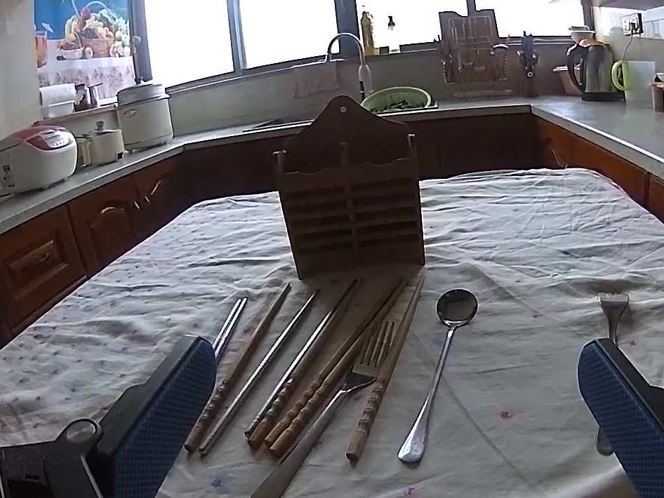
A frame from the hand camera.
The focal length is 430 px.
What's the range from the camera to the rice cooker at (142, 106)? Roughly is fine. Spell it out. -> Sixty-six inches
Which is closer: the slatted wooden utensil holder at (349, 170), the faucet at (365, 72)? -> The slatted wooden utensil holder
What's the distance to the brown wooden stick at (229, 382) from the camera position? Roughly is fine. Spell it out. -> Eleven inches
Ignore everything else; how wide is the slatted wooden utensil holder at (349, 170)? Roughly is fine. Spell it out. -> Six inches
